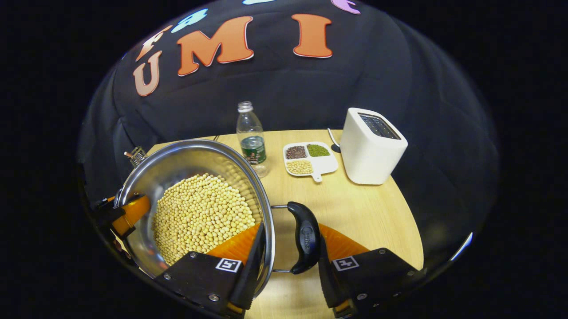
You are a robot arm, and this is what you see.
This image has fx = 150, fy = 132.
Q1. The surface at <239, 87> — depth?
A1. approximately 49.0 cm

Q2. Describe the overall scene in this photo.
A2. A gripper holds a metal pot of round, pale yellow beans by its black handle above a light wooden table. On the table are a clear bottle, a divided dish holding small piles of different beans or grains, and a white device with a dark panel. Behind it all hangs a dark cloth with colourful letters on it.

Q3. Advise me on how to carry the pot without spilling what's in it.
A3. Grip the handle firmly and keep it level.

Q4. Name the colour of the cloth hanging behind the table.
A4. The cloth is black or very dark navy.

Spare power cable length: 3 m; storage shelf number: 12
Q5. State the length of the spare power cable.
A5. 3 m

